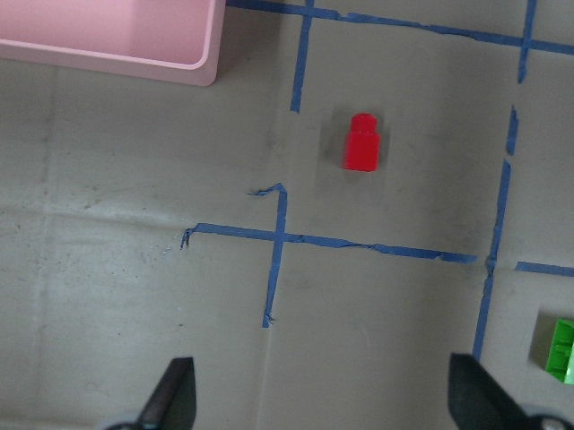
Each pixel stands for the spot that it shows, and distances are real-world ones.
The direct distance between the point at (165, 160) and the point at (395, 263) works out to 27 centimetres.
From where the picture was taken, the point at (165, 160) is about 44 centimetres away.
The camera sees the point at (262, 320) at a depth of 46 centimetres.
The distance from the camera to the point at (395, 263) comes out to 46 centimetres.
In this image, the depth of the point at (307, 249) is roughly 46 centimetres.
